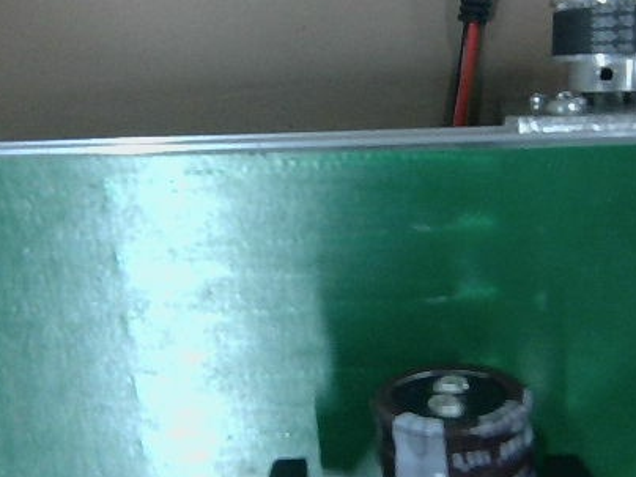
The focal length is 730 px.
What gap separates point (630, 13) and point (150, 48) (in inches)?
5.42

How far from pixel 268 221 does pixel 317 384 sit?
0.124 ft

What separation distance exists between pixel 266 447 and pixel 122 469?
3.6cm

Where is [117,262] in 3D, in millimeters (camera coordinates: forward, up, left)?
(164, -5, 44)

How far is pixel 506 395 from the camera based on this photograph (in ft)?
0.442

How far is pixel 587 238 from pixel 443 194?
0.030 m

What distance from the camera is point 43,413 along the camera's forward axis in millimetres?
177

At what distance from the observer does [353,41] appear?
0.209m

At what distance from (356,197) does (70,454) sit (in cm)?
9.4

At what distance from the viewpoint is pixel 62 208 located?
163 mm

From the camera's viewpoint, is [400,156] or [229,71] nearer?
[400,156]

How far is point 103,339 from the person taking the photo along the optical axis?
169 millimetres

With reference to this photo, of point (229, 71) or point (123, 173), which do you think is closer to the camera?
point (123, 173)

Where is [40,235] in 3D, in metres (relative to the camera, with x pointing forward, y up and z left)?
(0.166, 0.001, 0.061)

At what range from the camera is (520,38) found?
19.9 cm

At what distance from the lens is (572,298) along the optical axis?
0.475ft

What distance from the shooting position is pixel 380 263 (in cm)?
15.2

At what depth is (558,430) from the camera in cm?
15.2

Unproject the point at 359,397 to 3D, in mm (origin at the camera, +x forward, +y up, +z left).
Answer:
(160, -35, -9)

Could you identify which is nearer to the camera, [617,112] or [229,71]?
[617,112]

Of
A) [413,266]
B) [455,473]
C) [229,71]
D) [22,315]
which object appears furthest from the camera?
[229,71]

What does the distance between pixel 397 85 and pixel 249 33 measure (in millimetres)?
46

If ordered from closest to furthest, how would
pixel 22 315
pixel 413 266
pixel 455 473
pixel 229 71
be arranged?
pixel 455 473 < pixel 413 266 < pixel 22 315 < pixel 229 71
